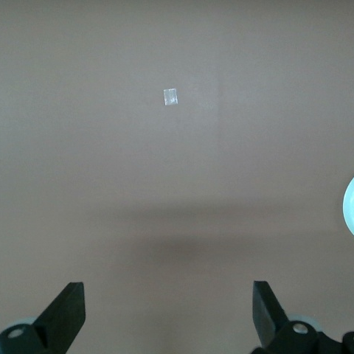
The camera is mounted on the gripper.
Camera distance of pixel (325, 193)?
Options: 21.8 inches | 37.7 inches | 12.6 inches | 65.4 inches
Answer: 21.8 inches
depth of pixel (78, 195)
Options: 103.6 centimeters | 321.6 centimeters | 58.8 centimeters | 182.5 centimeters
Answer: 58.8 centimeters
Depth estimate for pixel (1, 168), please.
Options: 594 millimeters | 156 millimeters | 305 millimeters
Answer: 594 millimeters
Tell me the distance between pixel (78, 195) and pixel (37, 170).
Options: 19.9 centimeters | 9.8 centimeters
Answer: 9.8 centimeters
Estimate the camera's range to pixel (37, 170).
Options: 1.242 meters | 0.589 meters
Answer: 0.589 meters
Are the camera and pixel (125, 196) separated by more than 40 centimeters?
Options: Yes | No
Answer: Yes
